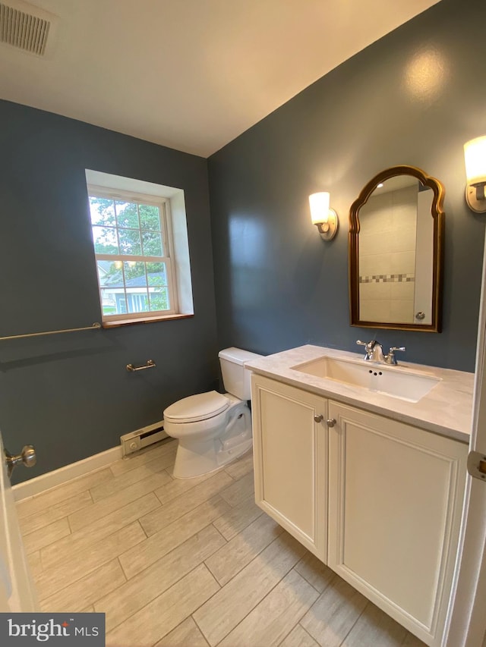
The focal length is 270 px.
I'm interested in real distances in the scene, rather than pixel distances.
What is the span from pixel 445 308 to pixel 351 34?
4.35 feet

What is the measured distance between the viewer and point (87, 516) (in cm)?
161

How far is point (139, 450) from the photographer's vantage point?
2.20 m

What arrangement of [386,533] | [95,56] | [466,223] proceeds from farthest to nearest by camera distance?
[95,56], [466,223], [386,533]

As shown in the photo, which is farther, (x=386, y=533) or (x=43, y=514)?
(x=43, y=514)

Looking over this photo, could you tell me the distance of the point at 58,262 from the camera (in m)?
1.77

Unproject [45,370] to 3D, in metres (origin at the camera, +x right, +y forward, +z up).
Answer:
(-1.28, 1.77, -0.31)

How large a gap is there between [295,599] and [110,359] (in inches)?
68.7

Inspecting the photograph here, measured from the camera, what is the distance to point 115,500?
5.65 ft

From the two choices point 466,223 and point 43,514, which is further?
point 43,514

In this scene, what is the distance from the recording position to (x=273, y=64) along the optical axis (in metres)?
1.42

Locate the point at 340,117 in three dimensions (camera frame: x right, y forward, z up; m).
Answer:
(0.52, 1.46, 1.10)

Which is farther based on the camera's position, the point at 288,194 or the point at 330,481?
the point at 288,194

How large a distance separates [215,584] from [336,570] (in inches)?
20.8

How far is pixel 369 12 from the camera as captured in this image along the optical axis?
1.16 metres

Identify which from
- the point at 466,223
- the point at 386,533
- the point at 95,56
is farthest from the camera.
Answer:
the point at 95,56

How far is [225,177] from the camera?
7.36 feet

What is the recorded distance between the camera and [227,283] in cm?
242

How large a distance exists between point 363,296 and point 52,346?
1948 millimetres

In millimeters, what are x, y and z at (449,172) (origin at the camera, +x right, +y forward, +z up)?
(860, 1142, 630)

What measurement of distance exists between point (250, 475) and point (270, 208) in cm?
185

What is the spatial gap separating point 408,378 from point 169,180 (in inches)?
85.4

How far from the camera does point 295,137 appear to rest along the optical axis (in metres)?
1.68
